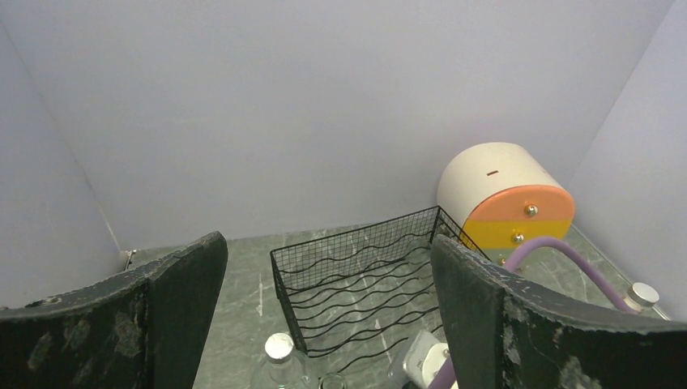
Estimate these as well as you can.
**Question:** how far the bottle located at 282,372 from gripper fingers
No need to be exact. Tell me briefly.
**Answer:** approx 341 millimeters

